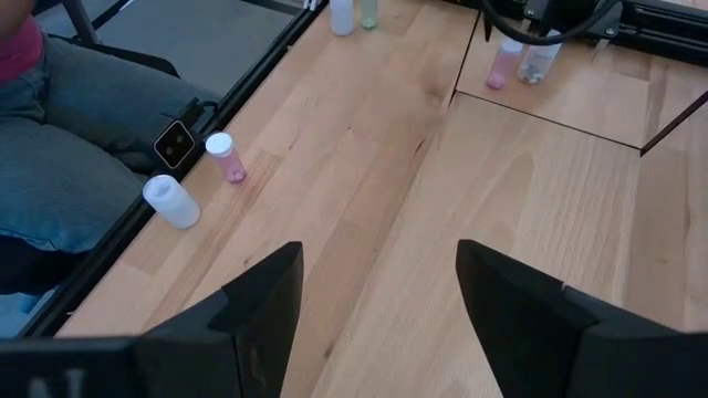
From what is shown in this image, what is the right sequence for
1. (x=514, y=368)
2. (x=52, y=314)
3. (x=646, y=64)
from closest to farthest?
(x=514, y=368)
(x=52, y=314)
(x=646, y=64)

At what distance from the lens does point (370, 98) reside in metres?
0.467

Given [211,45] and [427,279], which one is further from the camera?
[211,45]

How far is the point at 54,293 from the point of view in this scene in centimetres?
34.8

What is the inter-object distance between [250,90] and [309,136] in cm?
12.1

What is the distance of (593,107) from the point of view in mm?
453

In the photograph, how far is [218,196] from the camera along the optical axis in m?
0.400

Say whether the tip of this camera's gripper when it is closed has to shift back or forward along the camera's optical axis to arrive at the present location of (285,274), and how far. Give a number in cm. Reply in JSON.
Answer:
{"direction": "back", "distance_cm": 2.8}

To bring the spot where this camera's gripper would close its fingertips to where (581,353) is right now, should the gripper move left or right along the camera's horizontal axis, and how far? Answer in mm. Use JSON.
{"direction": "right", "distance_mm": 28}

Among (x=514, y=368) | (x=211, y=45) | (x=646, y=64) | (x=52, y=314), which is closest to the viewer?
(x=514, y=368)

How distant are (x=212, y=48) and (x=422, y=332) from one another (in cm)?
140.9

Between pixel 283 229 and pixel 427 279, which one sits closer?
pixel 427 279

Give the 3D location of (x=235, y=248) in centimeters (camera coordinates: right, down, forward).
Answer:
(-12.3, 5.3, 36.8)

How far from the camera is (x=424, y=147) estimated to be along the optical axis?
426 millimetres

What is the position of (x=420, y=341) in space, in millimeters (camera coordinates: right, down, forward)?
(52, 113, 277)

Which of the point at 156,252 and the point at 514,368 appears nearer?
the point at 514,368

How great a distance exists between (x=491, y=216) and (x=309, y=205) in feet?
0.614

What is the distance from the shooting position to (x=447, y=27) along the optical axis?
53.6cm

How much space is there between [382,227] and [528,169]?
15.8cm

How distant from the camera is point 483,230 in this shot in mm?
323

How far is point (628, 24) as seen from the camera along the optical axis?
0.505 m

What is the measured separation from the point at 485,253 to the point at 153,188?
328mm

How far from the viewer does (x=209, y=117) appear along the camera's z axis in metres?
0.449

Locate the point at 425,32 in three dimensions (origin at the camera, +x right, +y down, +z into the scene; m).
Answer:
(0.107, -0.247, 0.531)

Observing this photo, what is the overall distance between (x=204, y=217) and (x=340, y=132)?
0.186m

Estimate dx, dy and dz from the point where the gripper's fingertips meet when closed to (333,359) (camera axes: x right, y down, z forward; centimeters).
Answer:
(-2.6, 10.6, 16.2)

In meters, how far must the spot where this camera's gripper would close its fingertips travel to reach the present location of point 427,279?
0.206
